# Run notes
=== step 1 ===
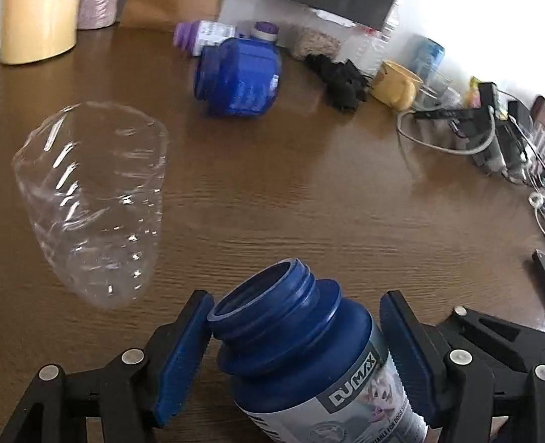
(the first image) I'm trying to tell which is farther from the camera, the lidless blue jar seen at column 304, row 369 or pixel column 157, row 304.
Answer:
pixel column 157, row 304
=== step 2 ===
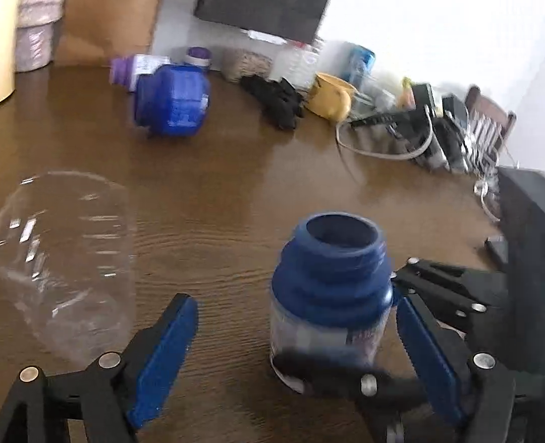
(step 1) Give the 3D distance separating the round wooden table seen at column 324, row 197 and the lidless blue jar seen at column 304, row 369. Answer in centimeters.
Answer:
approx. 21.0 cm
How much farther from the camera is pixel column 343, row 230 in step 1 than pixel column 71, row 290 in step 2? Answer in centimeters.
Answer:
8.6 cm
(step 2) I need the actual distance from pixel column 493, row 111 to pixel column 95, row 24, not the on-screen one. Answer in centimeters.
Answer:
approx. 133.3 cm
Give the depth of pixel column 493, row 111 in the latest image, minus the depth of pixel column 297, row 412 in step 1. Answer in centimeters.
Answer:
86.7 cm
